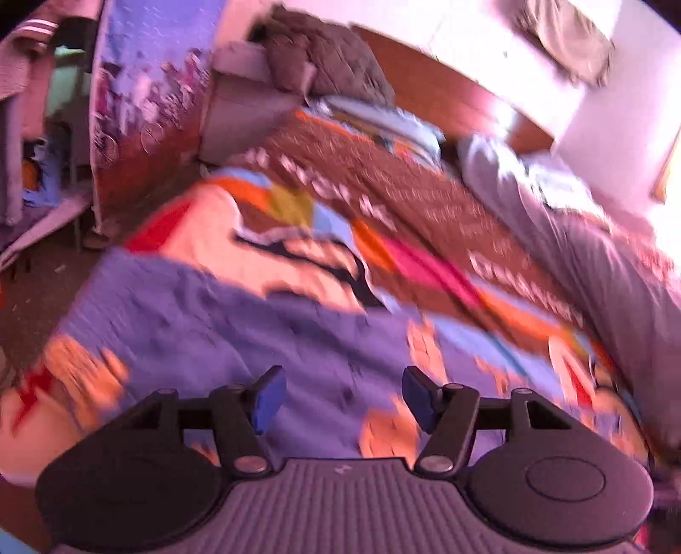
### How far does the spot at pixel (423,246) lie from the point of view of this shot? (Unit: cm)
50.1

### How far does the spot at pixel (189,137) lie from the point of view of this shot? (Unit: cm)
91.1

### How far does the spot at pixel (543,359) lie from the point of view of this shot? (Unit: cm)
39.7

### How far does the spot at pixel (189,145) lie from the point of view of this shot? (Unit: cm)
94.4

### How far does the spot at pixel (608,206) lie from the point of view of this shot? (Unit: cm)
116.5

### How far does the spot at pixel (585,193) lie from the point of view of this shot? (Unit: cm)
119.4

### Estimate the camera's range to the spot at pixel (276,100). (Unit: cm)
112.8

